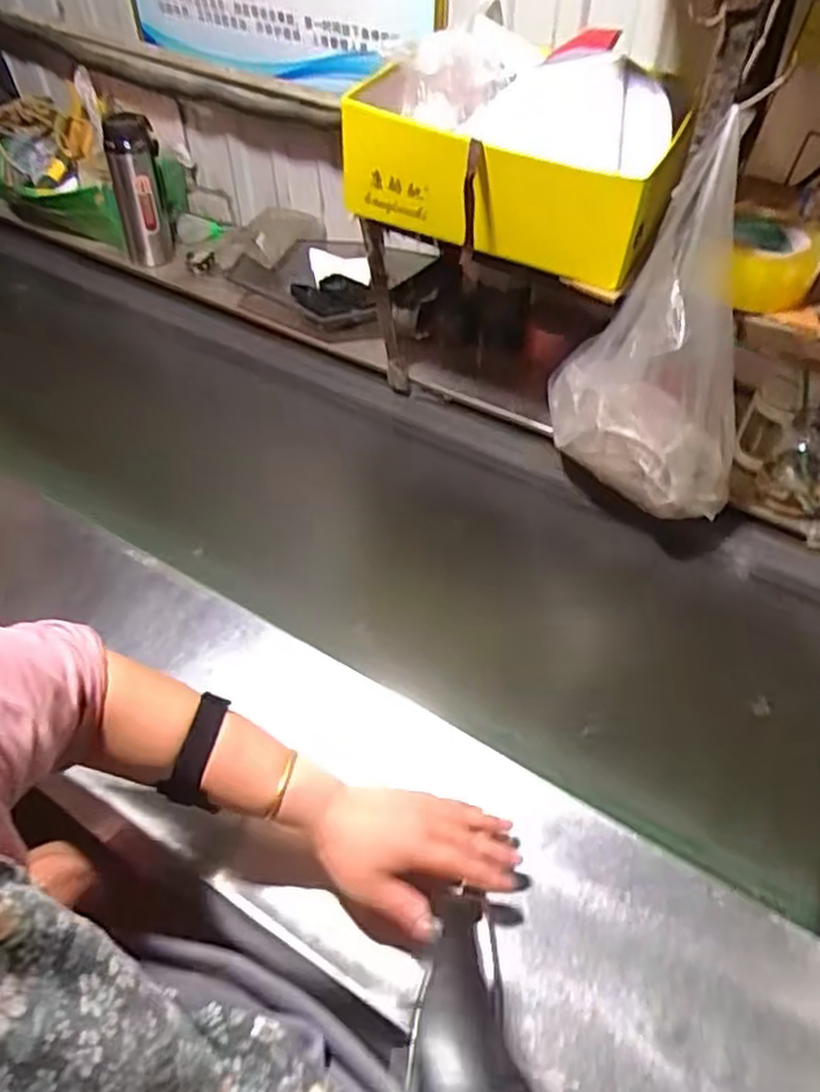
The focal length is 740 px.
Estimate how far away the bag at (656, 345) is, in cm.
78.8
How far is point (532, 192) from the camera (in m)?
0.744
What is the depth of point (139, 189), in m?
1.201
